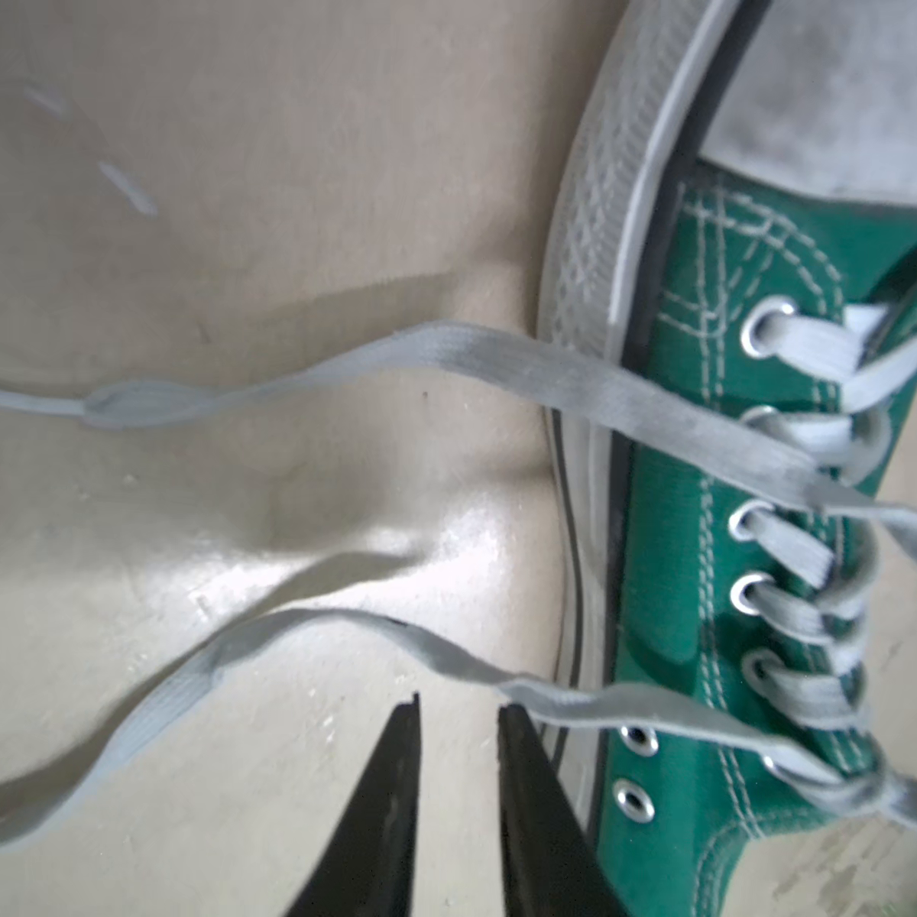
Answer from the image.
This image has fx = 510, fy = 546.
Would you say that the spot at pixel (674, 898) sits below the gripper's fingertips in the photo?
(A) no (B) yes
B
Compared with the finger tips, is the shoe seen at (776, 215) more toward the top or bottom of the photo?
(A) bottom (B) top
B
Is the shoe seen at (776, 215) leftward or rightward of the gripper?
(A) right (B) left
A
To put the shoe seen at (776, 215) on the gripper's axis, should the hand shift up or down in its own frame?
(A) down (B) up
B
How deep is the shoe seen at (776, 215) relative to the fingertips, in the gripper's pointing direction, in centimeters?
1.8 cm.
